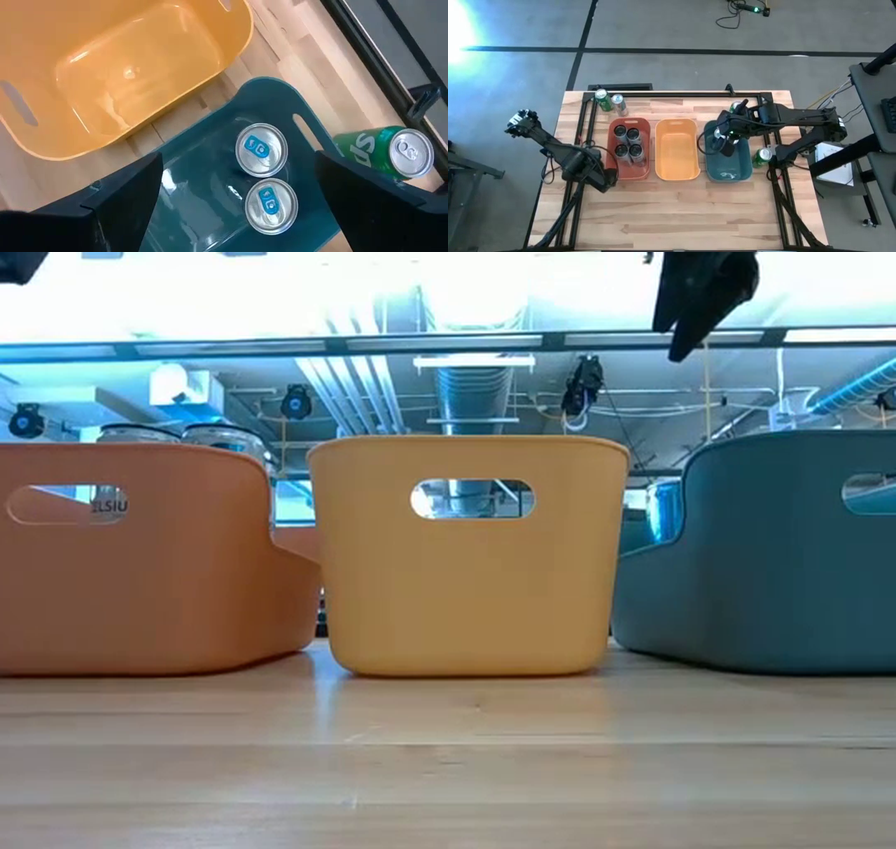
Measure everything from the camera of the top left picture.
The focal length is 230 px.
Q1. Looking at the image, is the teal bin @ (209, 140) situated on the gripper's left or right? Answer in a sentence.
A1. Pretty sure it's left.

Q2. quick check: the green can @ (392, 151) left or right of the tool tip
Answer in a sentence.
A2. For the green can @ (392, 151), it's right.

Q3. Ignoring left-right and up-down, how far ahead of the fingers along the gripper's pointing direction is the green can @ (392, 151)? Tell me briefly.
A3. Close to 13 centimeters.

